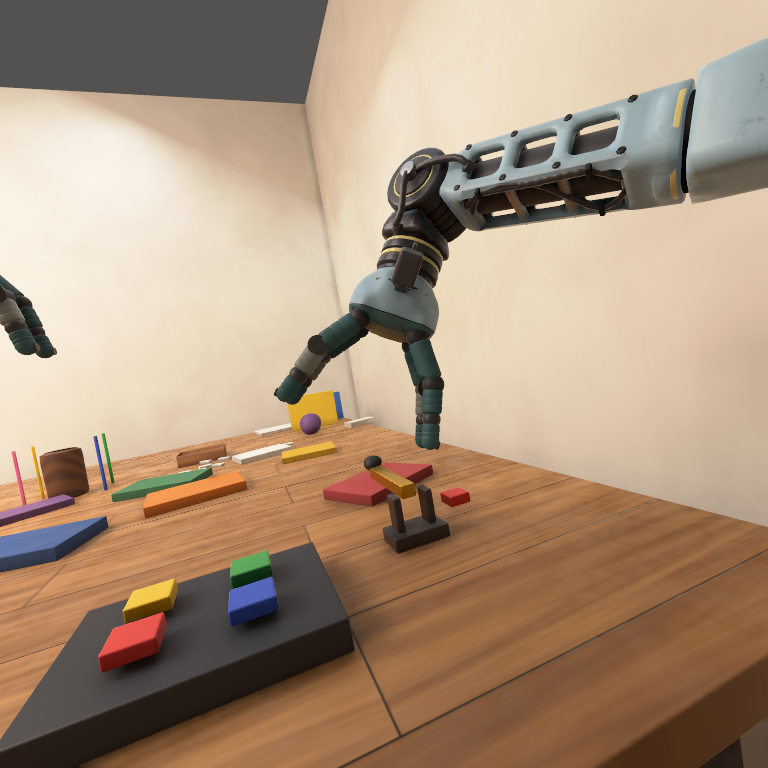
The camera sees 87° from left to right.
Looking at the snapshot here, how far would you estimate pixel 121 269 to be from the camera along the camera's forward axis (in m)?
2.094

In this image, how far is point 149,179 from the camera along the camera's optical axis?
84.38 inches

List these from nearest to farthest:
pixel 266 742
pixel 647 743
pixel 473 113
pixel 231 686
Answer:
1. pixel 647 743
2. pixel 266 742
3. pixel 231 686
4. pixel 473 113

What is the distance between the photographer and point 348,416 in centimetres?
248.6

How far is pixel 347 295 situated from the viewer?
2.303 metres

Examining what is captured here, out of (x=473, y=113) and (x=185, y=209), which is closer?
(x=473, y=113)

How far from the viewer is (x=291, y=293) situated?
2.382 meters

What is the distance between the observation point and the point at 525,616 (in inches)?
13.54

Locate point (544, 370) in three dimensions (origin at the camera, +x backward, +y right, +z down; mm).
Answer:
(-935, 372, -31)

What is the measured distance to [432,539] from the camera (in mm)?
511

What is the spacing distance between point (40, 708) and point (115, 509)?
2.607 ft

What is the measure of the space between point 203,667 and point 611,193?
0.862 m

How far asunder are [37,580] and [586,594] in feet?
2.481

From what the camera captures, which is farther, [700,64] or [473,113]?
[473,113]

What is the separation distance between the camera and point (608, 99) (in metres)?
0.681

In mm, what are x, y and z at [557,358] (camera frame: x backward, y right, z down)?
(-891, 383, -56)

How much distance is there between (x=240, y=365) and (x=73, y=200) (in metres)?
1.137

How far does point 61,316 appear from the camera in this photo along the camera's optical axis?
2.004 metres

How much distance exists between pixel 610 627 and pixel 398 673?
0.168 metres

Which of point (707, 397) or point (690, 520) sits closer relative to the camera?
point (690, 520)

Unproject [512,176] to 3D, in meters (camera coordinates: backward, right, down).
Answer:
(-0.310, 0.099, -0.159)

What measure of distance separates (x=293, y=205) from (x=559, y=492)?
2.310 metres

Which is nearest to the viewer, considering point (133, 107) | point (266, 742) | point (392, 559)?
point (266, 742)
